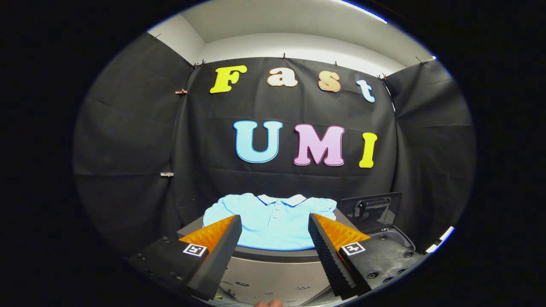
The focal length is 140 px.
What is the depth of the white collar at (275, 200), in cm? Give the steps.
True size ~ 13.8 cm
Opposite edges: (260, 200), (304, 200)
Size in the image = 304 - 260 = 44 px
Distance = focal length * true size / size in the image = 140 * 13.8 / 44 = 43.9 cm
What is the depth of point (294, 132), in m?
0.920
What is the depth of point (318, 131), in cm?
92.0
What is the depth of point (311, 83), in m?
0.906
